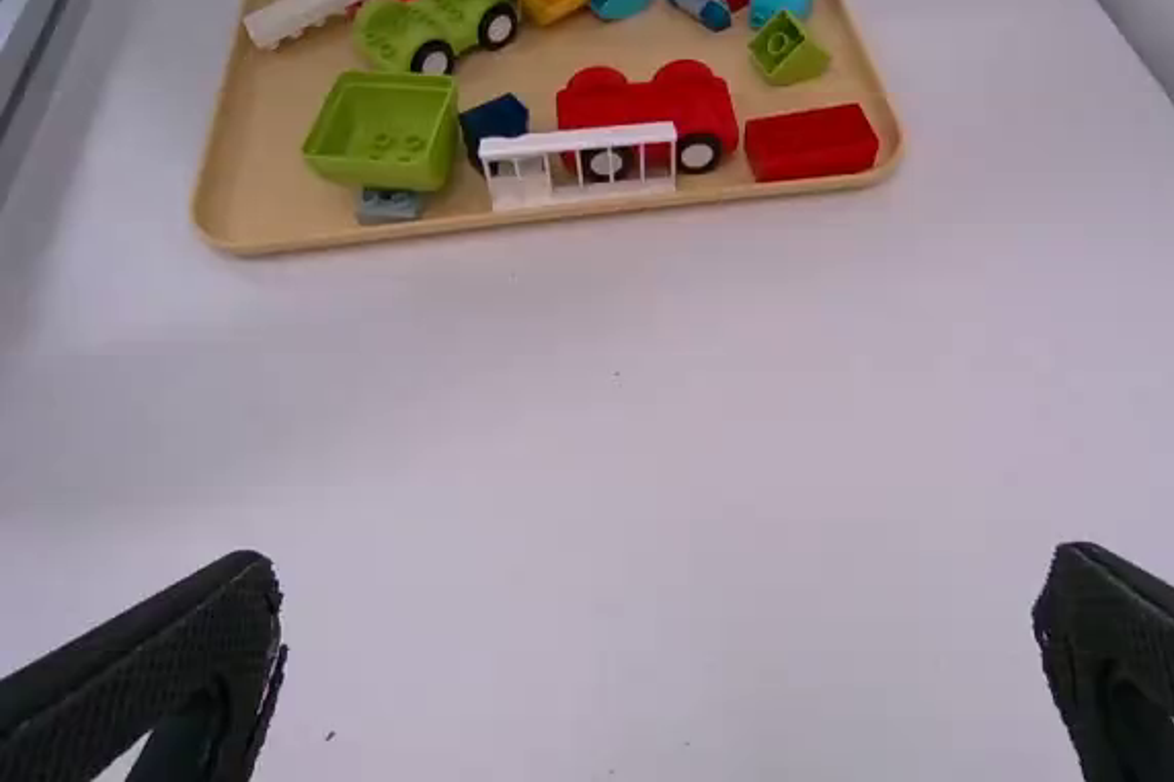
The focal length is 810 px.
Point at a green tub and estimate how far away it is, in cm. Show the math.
Position in the image: (384, 128)
Opposite edges: (312, 126), (461, 137)
Size in pixels = sqrt((461 - 312)^2 + (137 - 126)^2) = 149 px
True size ≈ 7.4 cm
Distance = focal length * true size / size in pixels = 810 * 7.4 / 149 = 40.2 cm
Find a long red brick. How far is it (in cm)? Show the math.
Position in the image: (811, 142)
Opposite edges: (748, 155), (878, 134)
Size in pixels = sqrt((878 - 748)^2 + (155 - 134)^2) = 132 px
True size ≈ 6.9 cm
Distance = focal length * true size / size in pixels = 810 * 6.9 / 132 = 42.3 cm
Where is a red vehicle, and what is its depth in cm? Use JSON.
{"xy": [647, 103], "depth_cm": 42.9}
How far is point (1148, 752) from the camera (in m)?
0.079
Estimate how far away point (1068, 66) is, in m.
0.495
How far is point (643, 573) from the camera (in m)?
0.318
